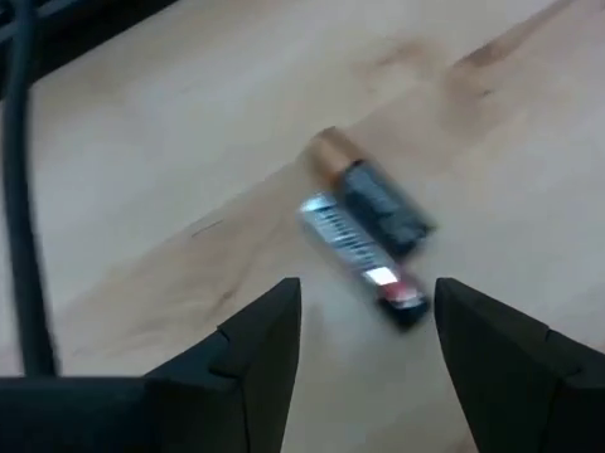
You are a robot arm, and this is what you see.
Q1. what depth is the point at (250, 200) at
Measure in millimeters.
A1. 144 mm.

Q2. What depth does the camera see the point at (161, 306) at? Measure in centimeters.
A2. 13.7 cm.

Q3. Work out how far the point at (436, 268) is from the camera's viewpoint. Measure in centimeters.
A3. 12.8 cm.

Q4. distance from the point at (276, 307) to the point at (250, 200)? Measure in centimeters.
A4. 6.3 cm.

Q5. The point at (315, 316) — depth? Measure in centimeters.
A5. 12.9 cm.

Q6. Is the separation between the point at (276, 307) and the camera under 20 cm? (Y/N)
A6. Y.

